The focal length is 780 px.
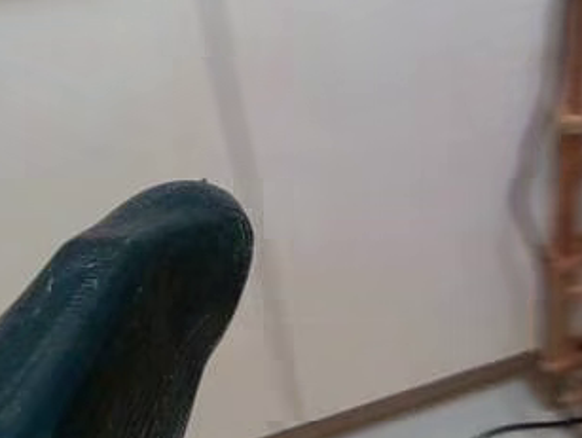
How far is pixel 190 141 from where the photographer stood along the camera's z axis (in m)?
0.652

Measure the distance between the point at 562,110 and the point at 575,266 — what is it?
0.570ft

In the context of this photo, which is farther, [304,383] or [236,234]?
[304,383]

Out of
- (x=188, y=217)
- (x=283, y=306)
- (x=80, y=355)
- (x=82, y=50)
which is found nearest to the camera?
(x=80, y=355)

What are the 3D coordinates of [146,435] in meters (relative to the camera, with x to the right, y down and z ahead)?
(-0.013, 0.021, 0.079)

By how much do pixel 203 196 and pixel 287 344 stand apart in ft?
2.427

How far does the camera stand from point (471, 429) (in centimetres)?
93.8

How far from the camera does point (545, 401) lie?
0.945 m

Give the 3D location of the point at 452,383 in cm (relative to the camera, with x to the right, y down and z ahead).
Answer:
(20.0, 20.5, 95.7)

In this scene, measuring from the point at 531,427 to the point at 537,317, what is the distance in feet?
0.453

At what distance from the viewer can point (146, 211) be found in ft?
0.301

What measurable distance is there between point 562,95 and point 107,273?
662 mm

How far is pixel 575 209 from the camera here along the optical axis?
0.740 meters

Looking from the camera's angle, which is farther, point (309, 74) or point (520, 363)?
point (520, 363)

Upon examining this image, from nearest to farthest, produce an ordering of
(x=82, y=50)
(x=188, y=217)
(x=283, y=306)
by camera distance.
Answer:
(x=188, y=217) < (x=82, y=50) < (x=283, y=306)

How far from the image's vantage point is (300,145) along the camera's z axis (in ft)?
2.219

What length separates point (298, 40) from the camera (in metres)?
0.616

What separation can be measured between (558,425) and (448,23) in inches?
21.17

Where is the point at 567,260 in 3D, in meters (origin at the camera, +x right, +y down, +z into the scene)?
(0.281, 0.044, 0.758)

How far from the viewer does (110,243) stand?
0.081 meters

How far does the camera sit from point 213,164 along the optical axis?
670 millimetres

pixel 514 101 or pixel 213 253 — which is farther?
pixel 514 101

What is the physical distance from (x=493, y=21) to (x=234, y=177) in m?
0.262
